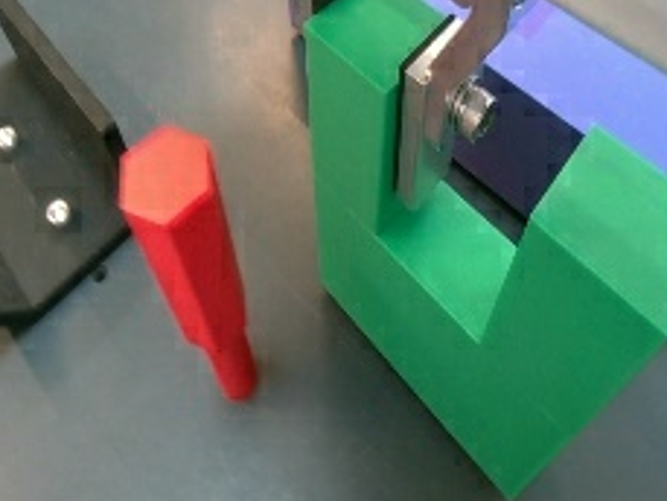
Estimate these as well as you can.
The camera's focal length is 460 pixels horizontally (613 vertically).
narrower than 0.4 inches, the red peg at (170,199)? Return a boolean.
false
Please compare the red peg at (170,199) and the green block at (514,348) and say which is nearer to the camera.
the red peg
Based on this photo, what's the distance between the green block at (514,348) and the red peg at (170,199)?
9 centimetres
